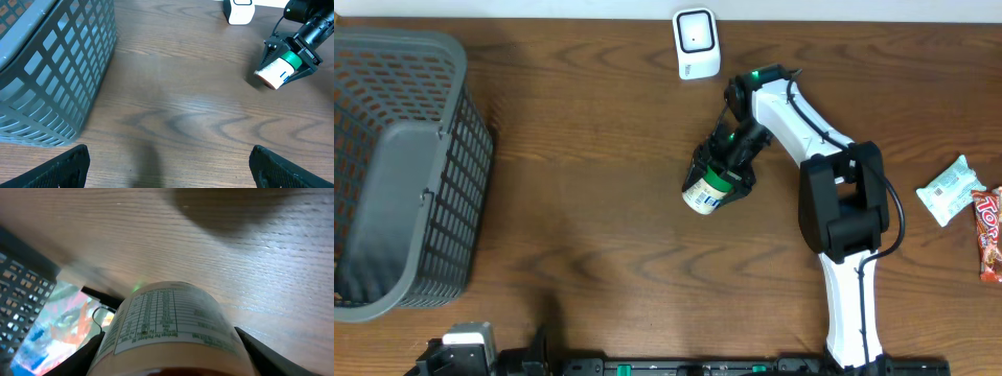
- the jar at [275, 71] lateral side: right
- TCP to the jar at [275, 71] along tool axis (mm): 287
